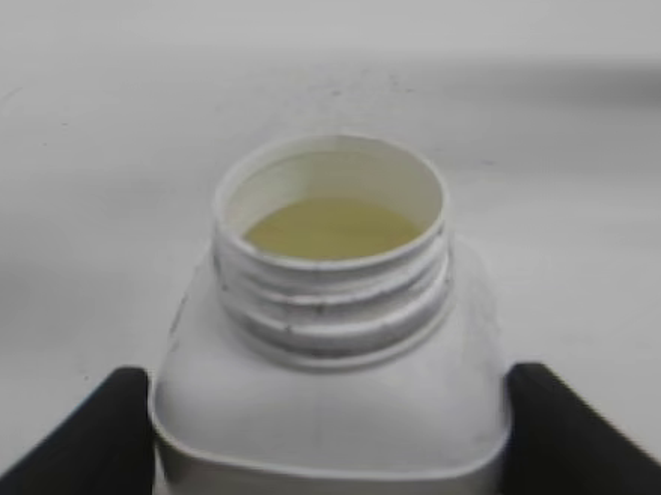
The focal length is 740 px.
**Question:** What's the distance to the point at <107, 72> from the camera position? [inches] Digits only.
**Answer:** 16.5

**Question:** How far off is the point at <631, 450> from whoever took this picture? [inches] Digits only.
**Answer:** 3.7

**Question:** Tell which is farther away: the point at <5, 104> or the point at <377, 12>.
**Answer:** point at <377, 12>

